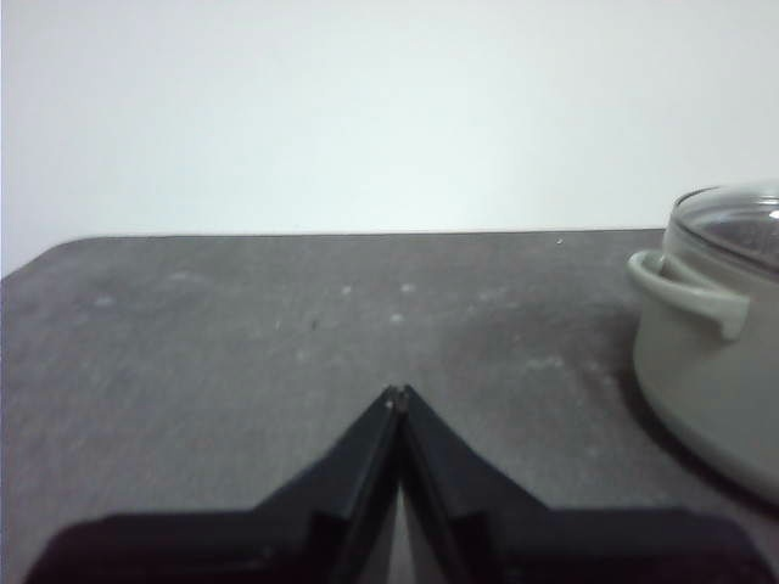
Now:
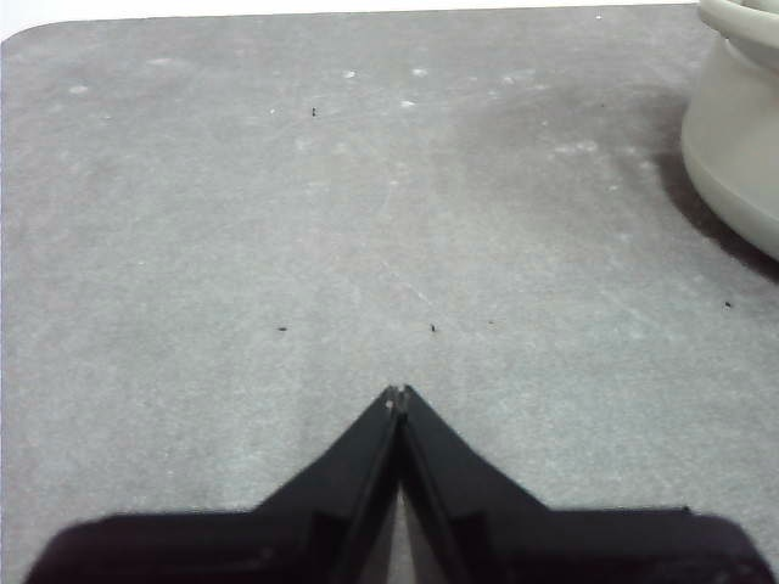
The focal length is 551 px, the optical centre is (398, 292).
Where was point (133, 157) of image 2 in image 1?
[149, 368]
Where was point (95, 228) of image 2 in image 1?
[108, 439]
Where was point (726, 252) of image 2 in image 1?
[685, 468]
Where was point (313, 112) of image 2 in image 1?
[313, 325]
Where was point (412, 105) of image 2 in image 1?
[400, 319]
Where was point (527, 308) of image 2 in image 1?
hidden
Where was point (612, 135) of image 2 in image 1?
[577, 351]
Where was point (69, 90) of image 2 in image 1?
[96, 302]
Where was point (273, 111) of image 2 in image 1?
[278, 324]
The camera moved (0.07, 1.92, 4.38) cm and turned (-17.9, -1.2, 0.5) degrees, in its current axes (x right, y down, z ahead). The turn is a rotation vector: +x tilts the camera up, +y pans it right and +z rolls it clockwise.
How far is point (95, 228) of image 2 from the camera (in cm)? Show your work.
In image 1: (108, 439)
Lens distortion: small
Corrected for the turn = (108, 439) rotated by (17.9, 1.2, -0.5) degrees = (132, 265)
Parallax in x = 132 - 95 = 37 px
Pixels from centre = 132 - 398 = -266 px
Depth = (focal length * move right - pixels from centre * move ahead) / parallax = (551 * 0.07 - (-266) * 4.38) / 37 = (38.57 - (-1165.08)) / 37 = 1203.65 / 37 = 32.5 cm
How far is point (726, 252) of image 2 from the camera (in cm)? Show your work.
In image 1: (685, 468)
Lens distortion: small
Corrected for the turn = (685, 468) rotated by (17.9, 1.2, -0.5) degrees = (687, 289)
Parallax in x = 687 - 726 = -39 px
Pixels from centre = 687 - 398 = 289 px
Depth = (focal length * move right - pixels from centre * move ahead) / parallax = (551 * 0.07 - 289 * 4.38) / (-39) = (38.57 - 1265.82) / (-39) = -1227.25 / (-39) = 31.5 cm
